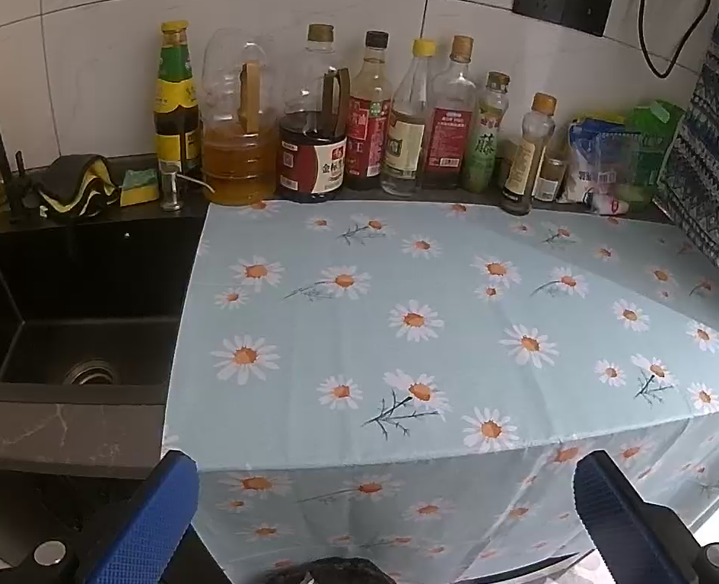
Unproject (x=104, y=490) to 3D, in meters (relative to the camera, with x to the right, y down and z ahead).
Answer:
(-0.257, 0.191, 0.388)

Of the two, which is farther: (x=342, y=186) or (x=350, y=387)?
(x=342, y=186)

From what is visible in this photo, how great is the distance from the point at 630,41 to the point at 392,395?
0.72 meters

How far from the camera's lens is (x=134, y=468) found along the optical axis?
13.80 inches

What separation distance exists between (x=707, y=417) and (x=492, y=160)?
50.9cm

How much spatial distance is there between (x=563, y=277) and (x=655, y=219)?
388 mm

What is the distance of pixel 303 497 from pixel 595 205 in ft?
2.27

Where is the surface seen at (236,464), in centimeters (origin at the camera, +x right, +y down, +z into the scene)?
(-10.4, 14.2, 36.4)

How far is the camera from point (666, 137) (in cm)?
74.6

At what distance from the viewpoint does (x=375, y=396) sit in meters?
0.43

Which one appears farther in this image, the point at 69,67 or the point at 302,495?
the point at 69,67

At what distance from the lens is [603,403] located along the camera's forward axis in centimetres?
44.0

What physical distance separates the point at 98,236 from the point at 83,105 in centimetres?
23.4

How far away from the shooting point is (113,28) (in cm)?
57.8

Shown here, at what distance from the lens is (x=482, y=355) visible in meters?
0.48

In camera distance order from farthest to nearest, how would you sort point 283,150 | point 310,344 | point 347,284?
point 283,150
point 347,284
point 310,344

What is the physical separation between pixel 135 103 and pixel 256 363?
0.50 metres

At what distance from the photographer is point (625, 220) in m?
0.77

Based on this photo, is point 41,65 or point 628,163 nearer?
point 41,65

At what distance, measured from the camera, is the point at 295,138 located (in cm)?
62.7

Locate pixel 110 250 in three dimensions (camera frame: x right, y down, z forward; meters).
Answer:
(-0.381, -0.068, 0.649)

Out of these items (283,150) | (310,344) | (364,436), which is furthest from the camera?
(283,150)

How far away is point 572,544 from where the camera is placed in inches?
26.66
